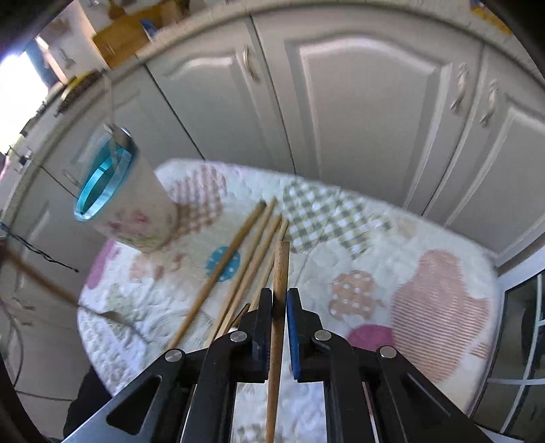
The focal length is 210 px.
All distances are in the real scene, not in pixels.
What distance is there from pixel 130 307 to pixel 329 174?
24.31 inches

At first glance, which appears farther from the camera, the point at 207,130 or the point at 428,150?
the point at 207,130

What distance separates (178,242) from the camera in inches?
10.13

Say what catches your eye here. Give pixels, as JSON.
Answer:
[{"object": "single wooden chopstick", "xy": [281, 269]}]

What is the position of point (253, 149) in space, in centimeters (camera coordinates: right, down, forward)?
(-7.4, -32.0, 67.6)

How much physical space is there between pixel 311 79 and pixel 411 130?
0.245 meters

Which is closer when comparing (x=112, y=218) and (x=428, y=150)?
(x=112, y=218)

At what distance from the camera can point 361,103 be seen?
352 millimetres

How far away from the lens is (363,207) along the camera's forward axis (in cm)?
21.5

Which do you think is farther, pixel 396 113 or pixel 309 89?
pixel 309 89

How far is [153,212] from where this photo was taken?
0.227 m

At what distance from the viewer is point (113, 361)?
0.646ft

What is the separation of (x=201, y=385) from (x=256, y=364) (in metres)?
0.023

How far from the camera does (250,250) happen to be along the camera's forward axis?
22.4cm

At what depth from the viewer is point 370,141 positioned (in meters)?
0.433

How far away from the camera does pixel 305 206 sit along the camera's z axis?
23.4 cm

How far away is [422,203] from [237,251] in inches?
22.25

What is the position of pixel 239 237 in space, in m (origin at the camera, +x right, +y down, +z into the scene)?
(-0.039, -0.005, 0.233)
